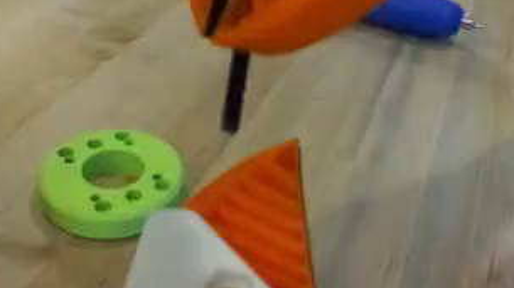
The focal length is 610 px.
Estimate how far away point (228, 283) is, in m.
0.12
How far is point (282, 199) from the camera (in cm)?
14.1
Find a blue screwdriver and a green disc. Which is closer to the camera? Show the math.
Blue screwdriver: pixel (418, 12), depth ≈ 61.2 cm
Green disc: pixel (112, 179), depth ≈ 40.1 cm
Depths: 40.1 < 61.2
Answer: green disc
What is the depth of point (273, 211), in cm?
13.7
